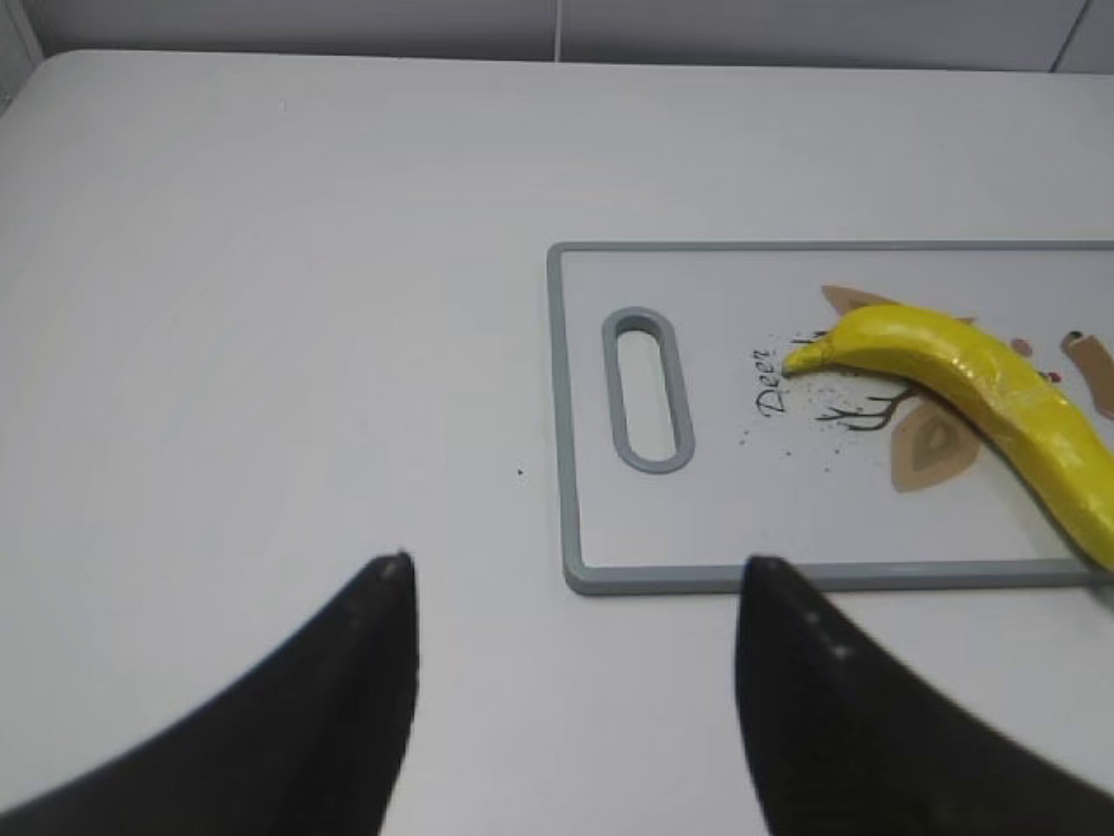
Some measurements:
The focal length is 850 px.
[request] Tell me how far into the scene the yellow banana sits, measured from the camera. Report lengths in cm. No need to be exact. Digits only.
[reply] 39
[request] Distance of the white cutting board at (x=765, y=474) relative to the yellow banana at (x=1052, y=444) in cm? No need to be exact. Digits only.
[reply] 13
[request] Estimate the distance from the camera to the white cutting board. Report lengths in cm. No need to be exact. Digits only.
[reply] 41
